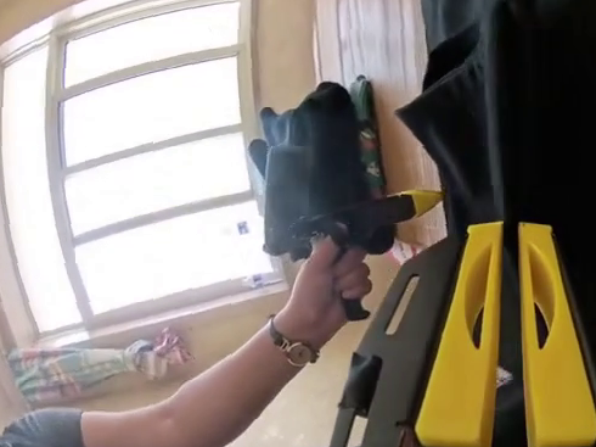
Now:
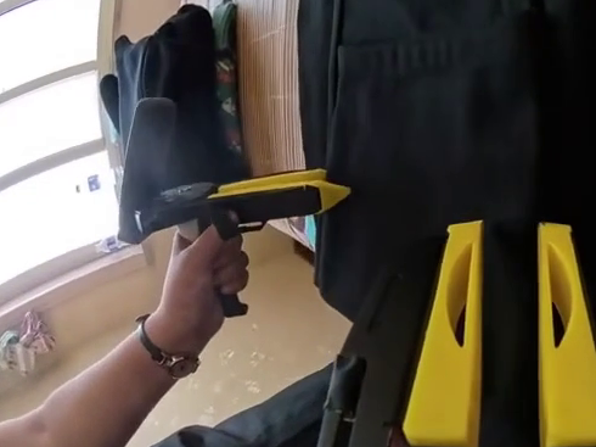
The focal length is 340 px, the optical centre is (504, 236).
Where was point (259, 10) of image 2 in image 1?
[393, 87]
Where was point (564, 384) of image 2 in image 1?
moved
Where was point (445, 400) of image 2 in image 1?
moved
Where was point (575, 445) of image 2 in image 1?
on the gripper
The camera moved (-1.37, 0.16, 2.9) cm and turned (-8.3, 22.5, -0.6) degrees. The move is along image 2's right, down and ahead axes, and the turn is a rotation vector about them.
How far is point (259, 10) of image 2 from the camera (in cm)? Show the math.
Same point in image 1: (393, 87)
Lens distortion: too large to triangulate
Depth by eye ≈ 38.8 cm
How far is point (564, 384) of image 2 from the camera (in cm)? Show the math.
Same point in image 1: it moved, so can't triangulate
Depth by eye ≈ 6.9 cm
